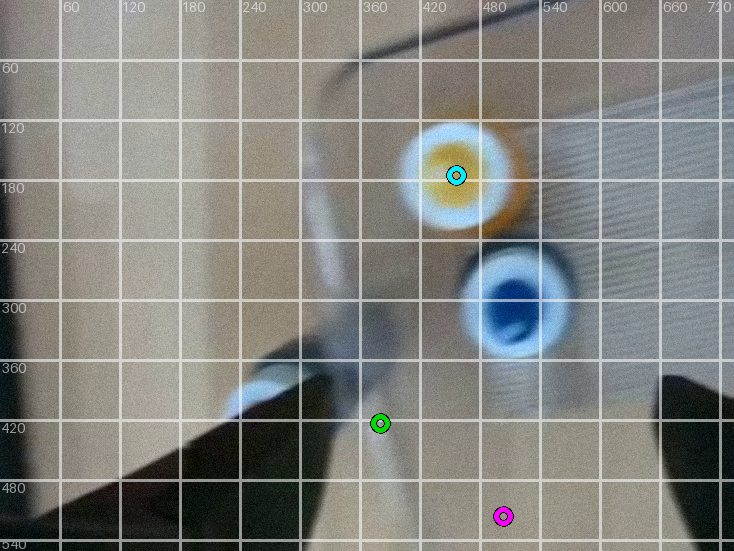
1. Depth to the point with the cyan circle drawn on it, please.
The camera is 15.0 cm from the point with the cyan circle drawn on it.
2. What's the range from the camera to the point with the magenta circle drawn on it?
25.9 cm from the camera.
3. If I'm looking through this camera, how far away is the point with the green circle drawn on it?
That's 26.9 cm.
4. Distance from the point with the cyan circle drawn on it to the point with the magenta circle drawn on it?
I'd say 17.6 cm.
